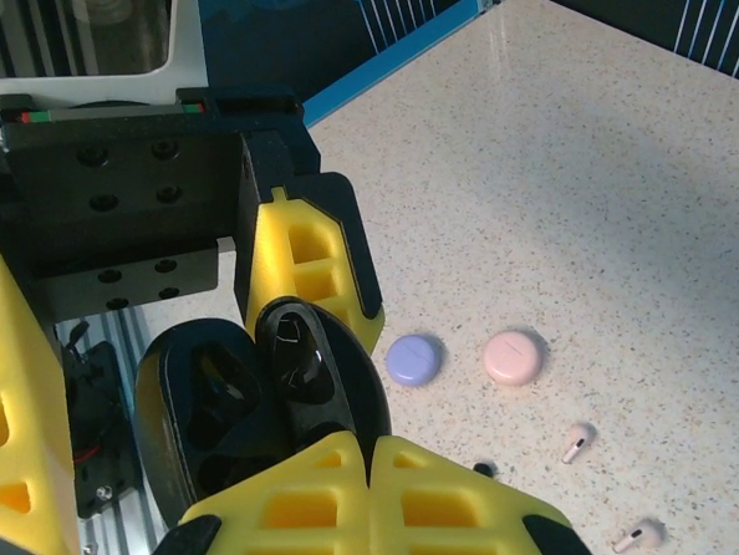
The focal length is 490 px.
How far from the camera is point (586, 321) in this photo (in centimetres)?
43.5

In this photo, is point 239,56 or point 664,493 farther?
point 239,56

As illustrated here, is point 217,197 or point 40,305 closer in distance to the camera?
point 40,305

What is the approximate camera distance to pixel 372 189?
602mm

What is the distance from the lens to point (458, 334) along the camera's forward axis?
1.526 feet

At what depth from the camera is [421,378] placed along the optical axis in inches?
17.23

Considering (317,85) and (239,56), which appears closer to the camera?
(239,56)

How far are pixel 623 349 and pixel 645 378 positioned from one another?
0.029 metres

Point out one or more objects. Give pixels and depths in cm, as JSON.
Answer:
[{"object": "desk", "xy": [610, 189], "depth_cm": 49.9}]

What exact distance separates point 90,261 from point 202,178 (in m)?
0.037

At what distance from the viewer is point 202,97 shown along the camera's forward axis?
0.427 feet

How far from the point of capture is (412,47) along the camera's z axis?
74.9cm

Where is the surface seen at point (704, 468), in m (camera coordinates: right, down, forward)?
(0.243, 0.138, 0.352)

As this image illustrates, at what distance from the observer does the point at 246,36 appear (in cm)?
65.8

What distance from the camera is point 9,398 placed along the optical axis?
8.8 centimetres

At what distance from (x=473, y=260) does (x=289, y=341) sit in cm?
42.3

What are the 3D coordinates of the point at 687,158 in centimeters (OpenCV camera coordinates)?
(32.0, -12.0, 49.1)

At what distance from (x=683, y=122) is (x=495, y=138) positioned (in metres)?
0.194
